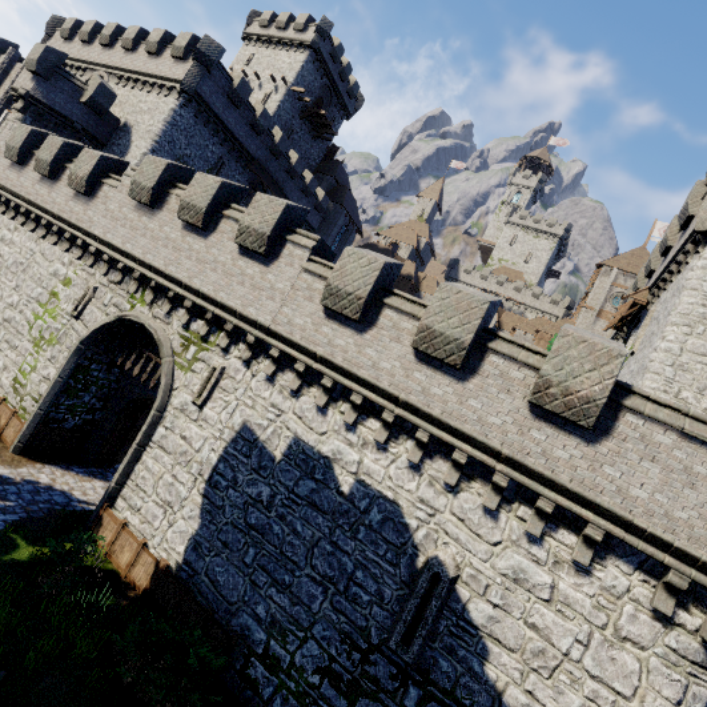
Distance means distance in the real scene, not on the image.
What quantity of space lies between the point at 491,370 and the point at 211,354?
346 inches

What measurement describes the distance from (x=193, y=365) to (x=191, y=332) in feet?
3.98

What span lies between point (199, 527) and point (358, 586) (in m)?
5.00

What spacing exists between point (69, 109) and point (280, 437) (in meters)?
28.7

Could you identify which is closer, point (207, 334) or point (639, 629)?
point (639, 629)

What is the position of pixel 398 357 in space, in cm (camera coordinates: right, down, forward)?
(119, 8, 1126)

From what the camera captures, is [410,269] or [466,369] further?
[410,269]

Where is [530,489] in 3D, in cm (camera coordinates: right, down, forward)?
(390, 296, 966)

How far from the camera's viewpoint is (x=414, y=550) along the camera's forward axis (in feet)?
34.6

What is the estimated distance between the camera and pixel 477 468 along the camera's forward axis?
10482mm

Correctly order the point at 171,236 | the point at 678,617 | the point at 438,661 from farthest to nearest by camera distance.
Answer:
the point at 171,236 > the point at 438,661 > the point at 678,617

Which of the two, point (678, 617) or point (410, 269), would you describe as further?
point (410, 269)

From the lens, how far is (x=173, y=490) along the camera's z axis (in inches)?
520

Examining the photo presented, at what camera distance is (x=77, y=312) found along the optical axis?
16.5 metres

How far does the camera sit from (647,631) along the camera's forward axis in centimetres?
879

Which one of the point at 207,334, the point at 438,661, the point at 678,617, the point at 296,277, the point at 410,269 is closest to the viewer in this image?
the point at 678,617

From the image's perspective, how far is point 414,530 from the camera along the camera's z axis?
1065 cm

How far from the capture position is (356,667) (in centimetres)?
1042

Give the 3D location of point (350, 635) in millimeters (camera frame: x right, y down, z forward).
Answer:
(-66, 6666, 10614)

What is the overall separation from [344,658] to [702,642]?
731cm

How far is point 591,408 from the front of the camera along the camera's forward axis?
912 cm

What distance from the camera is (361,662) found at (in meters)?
10.4

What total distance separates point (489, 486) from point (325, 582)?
4.76 meters
